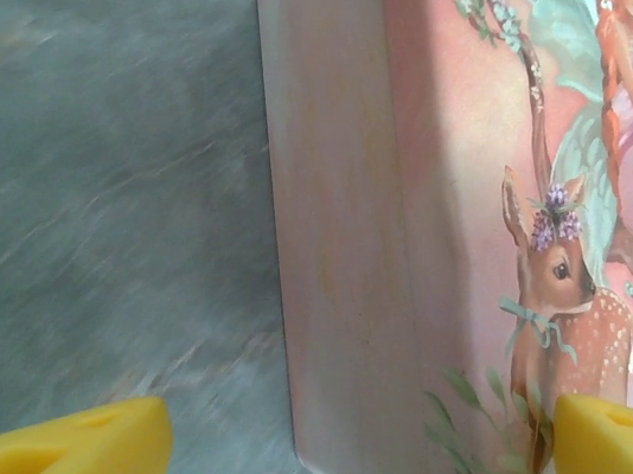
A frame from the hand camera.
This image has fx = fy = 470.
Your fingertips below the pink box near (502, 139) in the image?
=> Yes.
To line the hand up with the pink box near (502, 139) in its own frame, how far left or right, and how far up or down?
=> You'd move 2.8 cm to the right and 5.2 cm up.
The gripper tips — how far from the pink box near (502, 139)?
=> My estimate: 6.3 cm.
